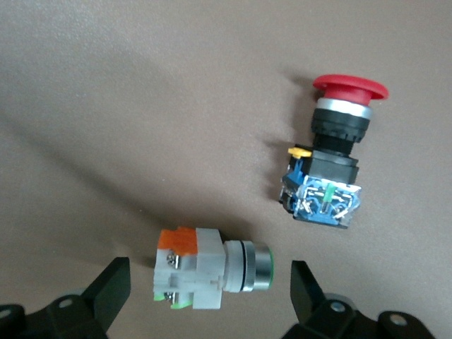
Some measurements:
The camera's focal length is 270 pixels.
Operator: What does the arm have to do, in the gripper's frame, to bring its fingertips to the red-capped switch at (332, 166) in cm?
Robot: 6.4 right, then 6.7 up, then 1.8 back
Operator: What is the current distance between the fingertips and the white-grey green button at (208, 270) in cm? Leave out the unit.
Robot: 3.4
